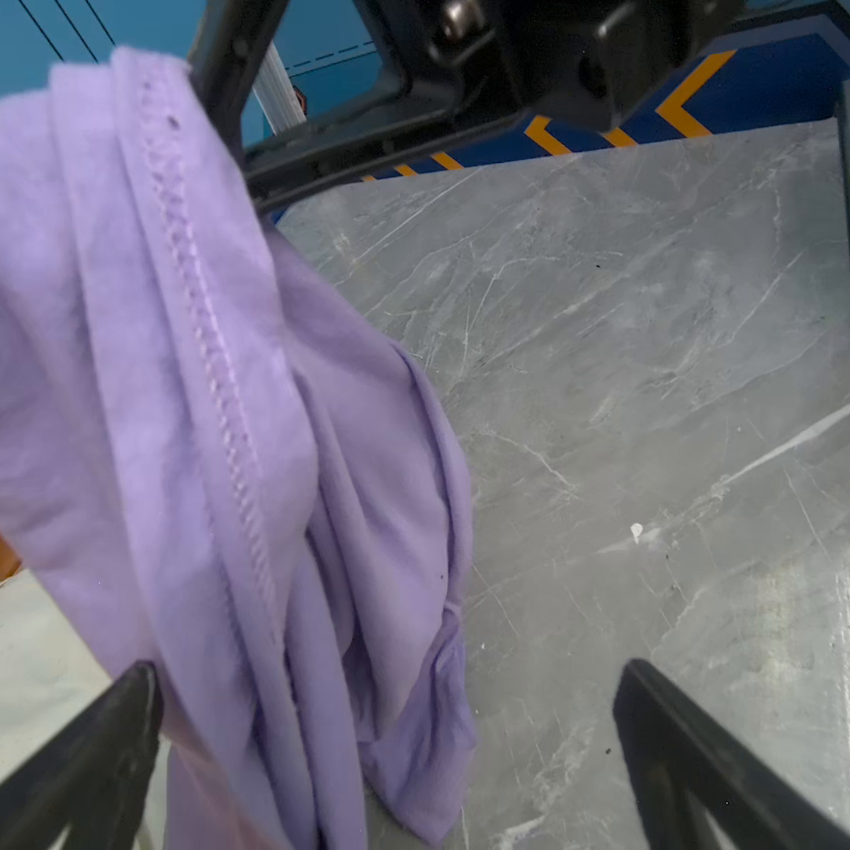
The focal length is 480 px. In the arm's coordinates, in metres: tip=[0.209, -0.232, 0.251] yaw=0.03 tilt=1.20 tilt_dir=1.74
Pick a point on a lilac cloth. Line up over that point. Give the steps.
Lilac cloth: at (193, 438)
Where the gripper would land: (534, 796)
Gap right in the picture ≈ -0.024 m
Gap up in the picture ≈ 0.034 m
Picture right, in the arm's axes = (cos(yaw), sin(yaw)) = (cos(0.03), sin(0.03)) = (1.000, 0.030)
Picture up, in the arm's axes = (-sin(yaw), cos(yaw)) = (-0.030, 1.000)
Move = gap right · picture right + gap up · picture up = -0.024 · (1.000, 0.030) + 0.034 · (-0.030, 1.000) = (-0.025, 0.033) m
New position = tip + move = (0.209, -0.232) + (-0.025, 0.033) = (0.184, -0.199) m
Distance to move = √((-0.025)² + 0.033²) = 0.041 m
Lined up already (within 0.02 m)? 0.041 ≥ 0.02, so no
